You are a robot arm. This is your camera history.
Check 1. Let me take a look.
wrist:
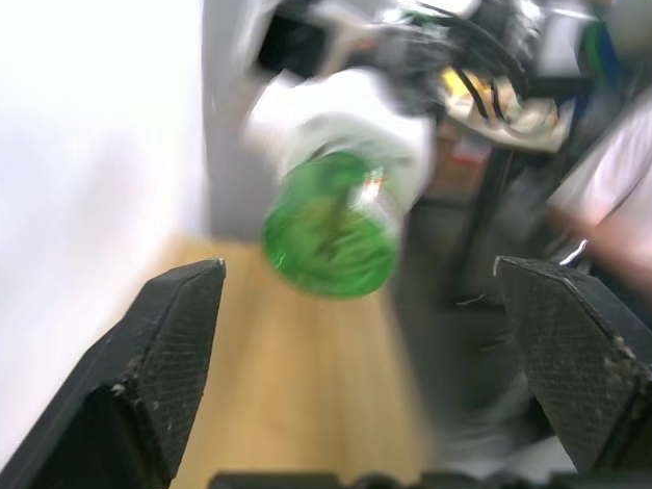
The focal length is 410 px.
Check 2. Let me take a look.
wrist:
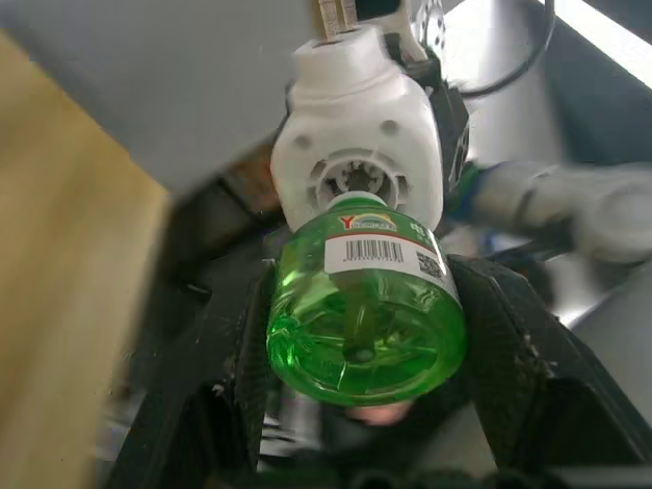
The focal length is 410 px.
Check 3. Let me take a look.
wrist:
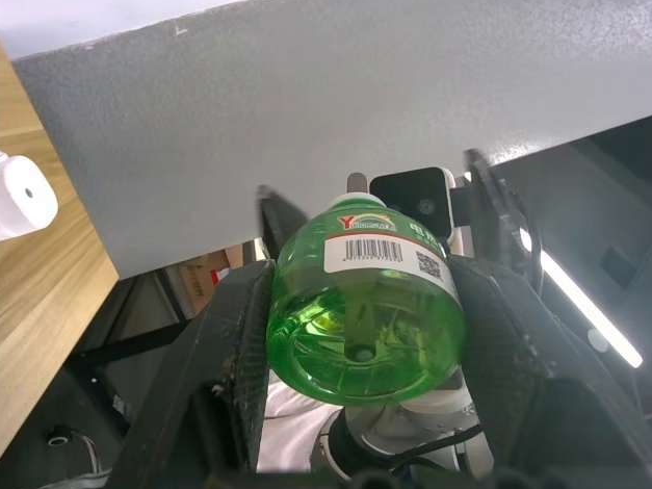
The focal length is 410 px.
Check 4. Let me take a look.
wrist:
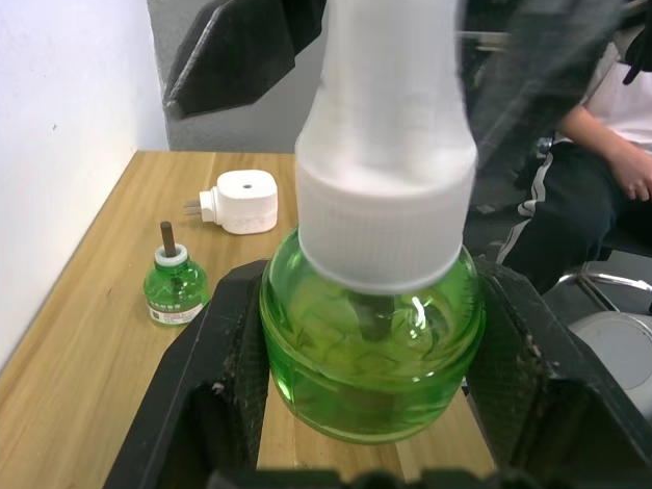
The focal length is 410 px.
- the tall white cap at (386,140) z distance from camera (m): 0.05
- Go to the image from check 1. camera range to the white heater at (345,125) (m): 0.15
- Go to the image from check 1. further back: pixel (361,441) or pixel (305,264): pixel (361,441)
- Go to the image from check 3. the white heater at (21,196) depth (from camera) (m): 0.31
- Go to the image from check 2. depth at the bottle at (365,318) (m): 0.08
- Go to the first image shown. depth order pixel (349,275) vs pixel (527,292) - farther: pixel (349,275)
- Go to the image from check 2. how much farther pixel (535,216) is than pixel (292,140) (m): 0.16
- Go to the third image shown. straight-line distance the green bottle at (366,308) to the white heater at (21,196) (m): 0.33
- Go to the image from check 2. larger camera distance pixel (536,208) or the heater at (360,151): pixel (536,208)
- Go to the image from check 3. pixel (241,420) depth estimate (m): 0.06
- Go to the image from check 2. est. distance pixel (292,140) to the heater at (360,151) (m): 0.02
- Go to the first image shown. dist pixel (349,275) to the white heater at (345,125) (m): 0.05
